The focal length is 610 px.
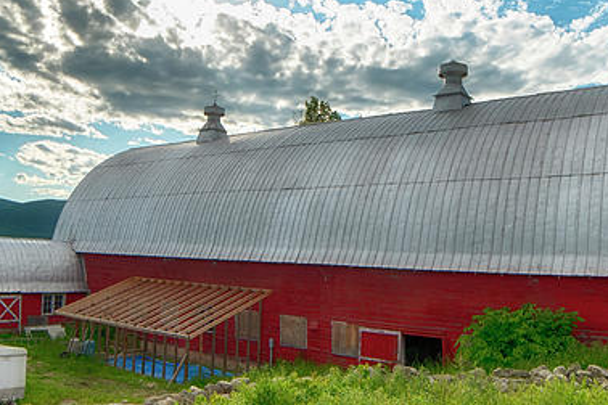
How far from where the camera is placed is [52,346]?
90.2 ft

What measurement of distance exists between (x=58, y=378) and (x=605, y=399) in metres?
18.3

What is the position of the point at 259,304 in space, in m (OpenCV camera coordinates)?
(-1.69, 3.92, 23.42)

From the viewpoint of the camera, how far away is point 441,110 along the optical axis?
24446 mm

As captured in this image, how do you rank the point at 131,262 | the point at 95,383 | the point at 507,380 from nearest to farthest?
the point at 507,380
the point at 95,383
the point at 131,262

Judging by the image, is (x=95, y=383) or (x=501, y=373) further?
(x=95, y=383)

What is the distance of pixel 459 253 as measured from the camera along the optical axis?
18.7m

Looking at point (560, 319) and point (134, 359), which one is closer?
point (560, 319)

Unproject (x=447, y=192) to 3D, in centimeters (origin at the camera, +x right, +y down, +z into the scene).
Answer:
(470, -32, 2008)

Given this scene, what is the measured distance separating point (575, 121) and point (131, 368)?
18463 mm

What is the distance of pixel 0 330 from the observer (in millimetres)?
30251

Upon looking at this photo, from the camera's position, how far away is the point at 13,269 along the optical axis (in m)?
30.7

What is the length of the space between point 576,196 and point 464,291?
13.9ft

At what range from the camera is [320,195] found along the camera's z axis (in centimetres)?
2309

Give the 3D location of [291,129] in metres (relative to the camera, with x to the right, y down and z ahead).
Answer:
(-0.57, -3.42, 28.92)

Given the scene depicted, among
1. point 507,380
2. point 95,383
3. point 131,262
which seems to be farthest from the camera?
point 131,262

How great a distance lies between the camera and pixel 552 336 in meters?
16.3

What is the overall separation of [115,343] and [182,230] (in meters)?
6.24

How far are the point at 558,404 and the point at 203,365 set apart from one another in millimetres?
17819

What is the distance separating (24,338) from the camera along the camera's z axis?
2897cm

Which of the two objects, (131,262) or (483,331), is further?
(131,262)

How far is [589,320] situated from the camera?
1652cm

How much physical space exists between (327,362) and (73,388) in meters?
8.39
